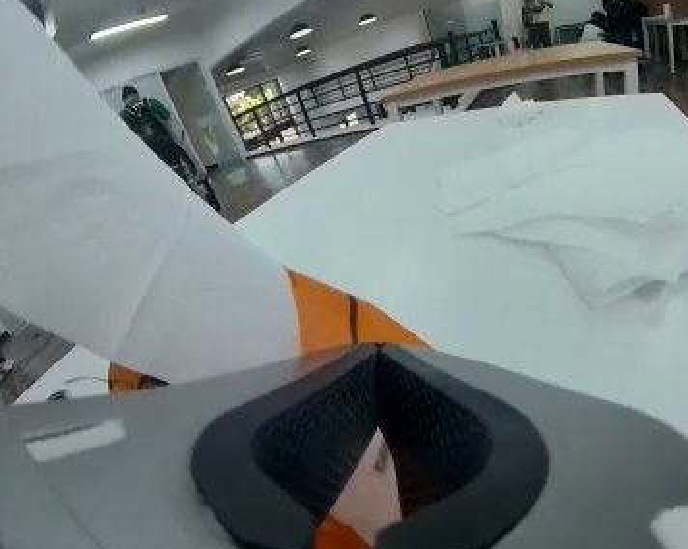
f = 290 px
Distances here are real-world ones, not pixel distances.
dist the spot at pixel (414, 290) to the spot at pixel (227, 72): 531.9 centimeters
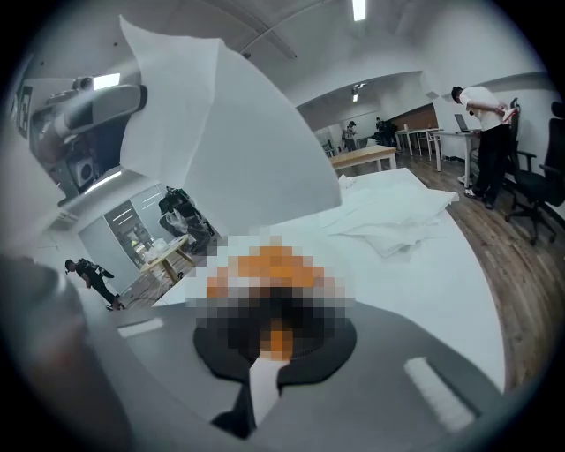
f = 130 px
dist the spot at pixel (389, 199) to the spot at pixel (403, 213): 6.8 centimeters
